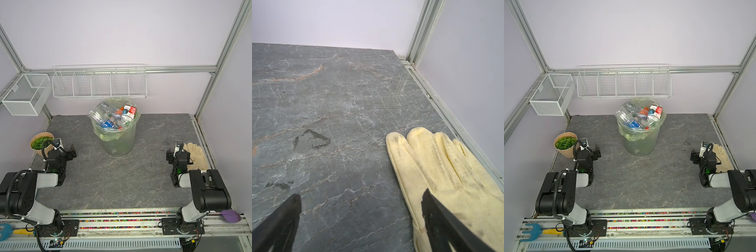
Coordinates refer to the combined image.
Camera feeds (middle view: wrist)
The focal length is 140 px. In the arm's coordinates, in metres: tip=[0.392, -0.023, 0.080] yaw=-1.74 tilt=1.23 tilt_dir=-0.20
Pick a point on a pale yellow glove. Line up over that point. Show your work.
Pale yellow glove: pixel (452, 174)
Spot straight below the gripper: (353, 224)
Offset right in the picture ≈ 0.124 m
Offset up in the picture ≈ 0.050 m
Picture right, in the arm's axes = (cos(yaw), sin(yaw)) = (cos(-1.74), sin(-1.74)) = (-0.168, -0.986)
Picture up, in the arm's axes = (-sin(yaw), cos(yaw)) = (0.986, -0.168)
Move = offset right × picture right + offset up × picture up = 0.124 × (-0.168, -0.986) + 0.050 × (0.986, -0.168) = (0.028, -0.131) m
Goal = tip + move = (0.392, -0.023) + (0.028, -0.131) = (0.420, -0.154) m
Length of the move = √(0.028² + (-0.131)²) = 0.134 m
Lined up already (within 0.02 m)? 0.134 ≥ 0.02, so no
